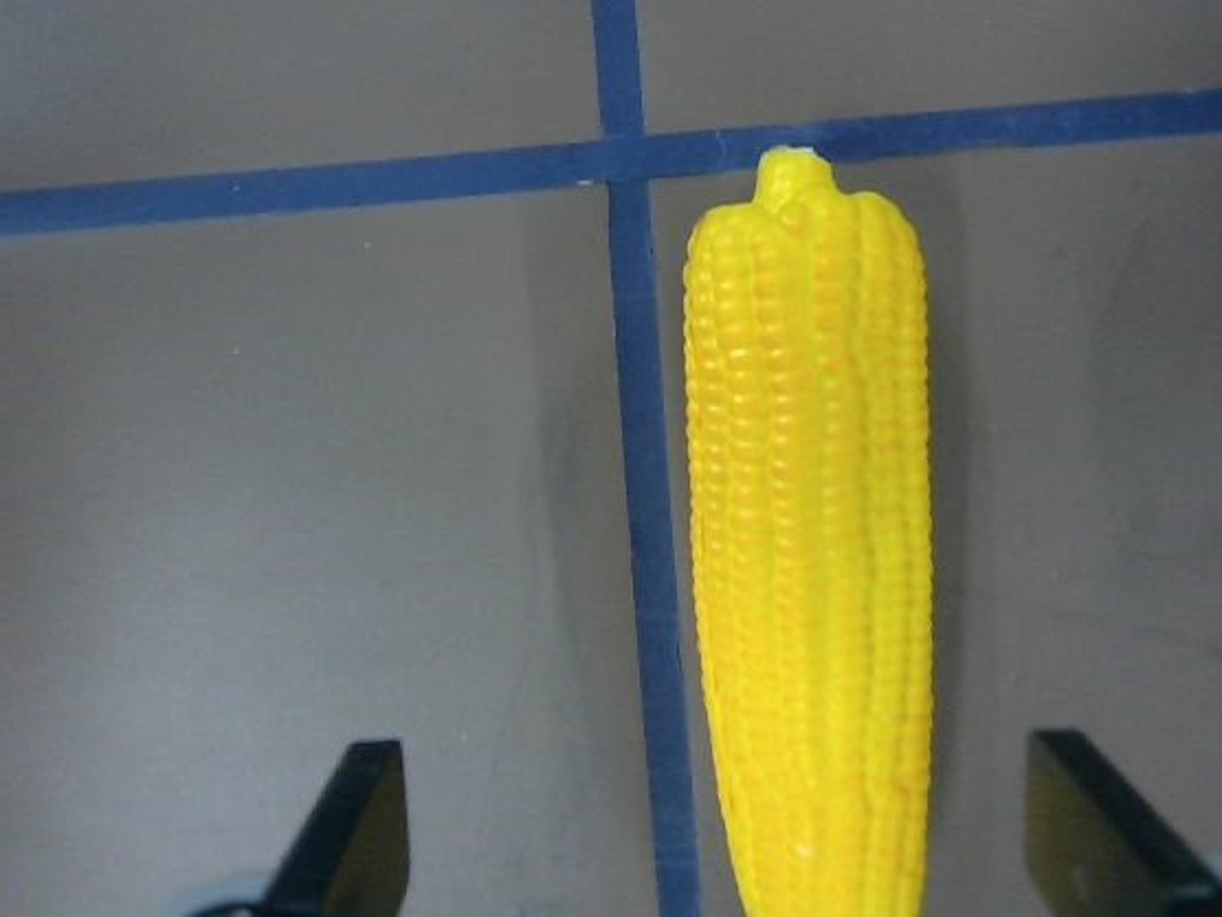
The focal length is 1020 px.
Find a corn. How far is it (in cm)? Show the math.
Pixel: (805, 520)
Edges: (691, 535), (931, 530)
Size in the image = √((931 − 691)² + (535 − 530)²) = 240 px
Actual size ≈ 4.7 cm
Distance = focal length × actual size ÷ size in the image = 1020 × 4.7 ÷ 240 = 20.0 cm
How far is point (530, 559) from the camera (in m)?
0.235
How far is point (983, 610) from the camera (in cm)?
23.5
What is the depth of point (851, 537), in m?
0.189
